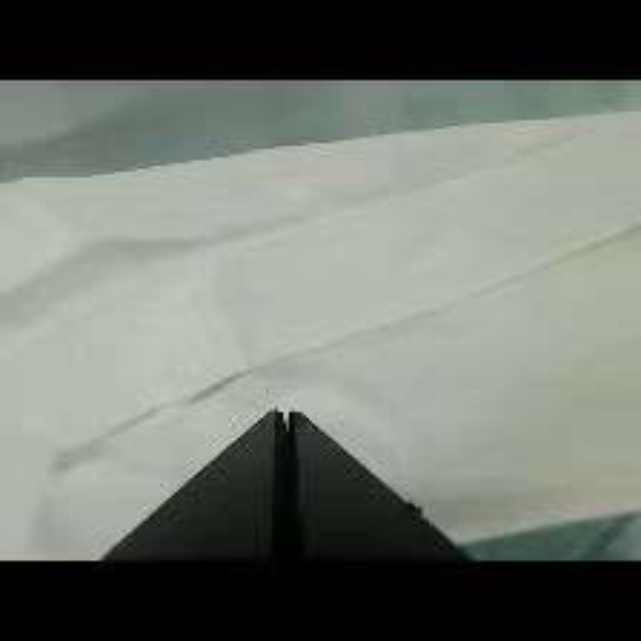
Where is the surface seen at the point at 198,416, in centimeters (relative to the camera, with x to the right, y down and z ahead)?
(-4.0, 3.4, 27.9)

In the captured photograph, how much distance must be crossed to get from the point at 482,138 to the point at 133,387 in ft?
0.722

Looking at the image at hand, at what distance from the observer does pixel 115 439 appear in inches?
10.19

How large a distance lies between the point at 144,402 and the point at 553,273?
233 millimetres

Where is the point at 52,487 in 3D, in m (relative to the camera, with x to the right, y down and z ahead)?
(-0.088, 0.056, 0.247)

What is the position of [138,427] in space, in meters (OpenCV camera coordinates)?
(-0.061, 0.037, 0.264)

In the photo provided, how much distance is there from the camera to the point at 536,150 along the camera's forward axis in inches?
14.58

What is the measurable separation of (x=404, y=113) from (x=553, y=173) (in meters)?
0.101

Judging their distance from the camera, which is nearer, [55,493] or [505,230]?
[55,493]

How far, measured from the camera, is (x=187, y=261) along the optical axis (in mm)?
268

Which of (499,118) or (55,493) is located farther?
(499,118)

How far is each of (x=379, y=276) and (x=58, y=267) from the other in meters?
0.149

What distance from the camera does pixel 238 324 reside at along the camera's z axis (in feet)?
0.931

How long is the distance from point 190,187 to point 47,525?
0.136 meters

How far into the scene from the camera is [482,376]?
0.355 metres

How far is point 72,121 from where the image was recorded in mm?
238

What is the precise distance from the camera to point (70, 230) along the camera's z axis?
0.240 m

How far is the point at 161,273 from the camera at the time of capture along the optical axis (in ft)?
0.860

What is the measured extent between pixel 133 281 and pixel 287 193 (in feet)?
0.256

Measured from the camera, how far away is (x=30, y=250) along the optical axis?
23.3 centimetres
